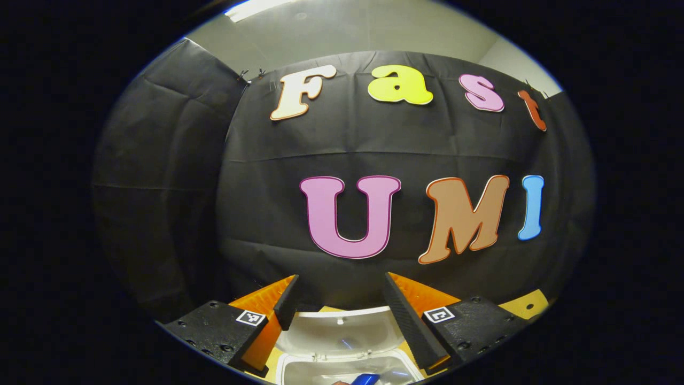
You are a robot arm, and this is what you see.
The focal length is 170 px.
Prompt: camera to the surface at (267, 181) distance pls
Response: ~0.578 metres

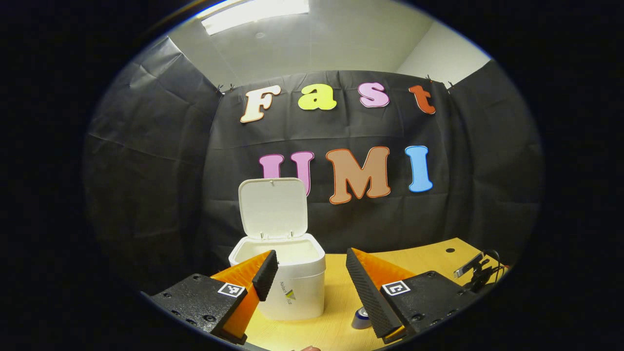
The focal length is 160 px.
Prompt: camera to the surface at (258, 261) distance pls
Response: ~0.116 metres

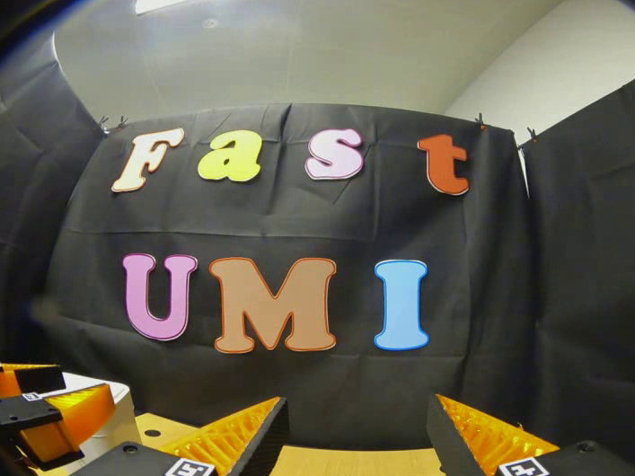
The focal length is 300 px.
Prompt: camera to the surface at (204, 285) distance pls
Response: ~0.833 metres

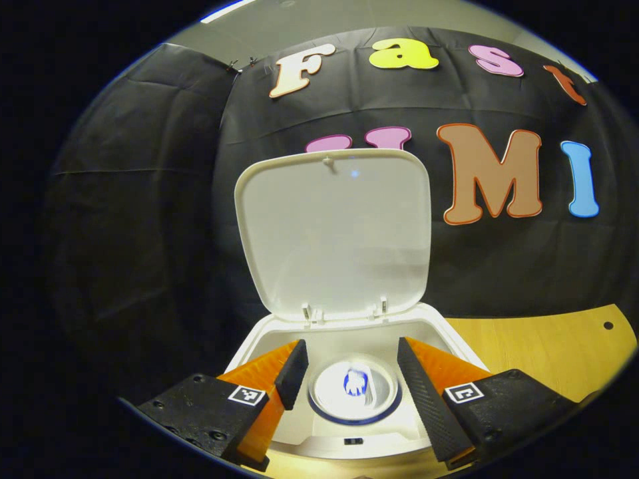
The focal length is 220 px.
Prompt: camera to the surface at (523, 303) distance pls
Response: ~0.400 metres

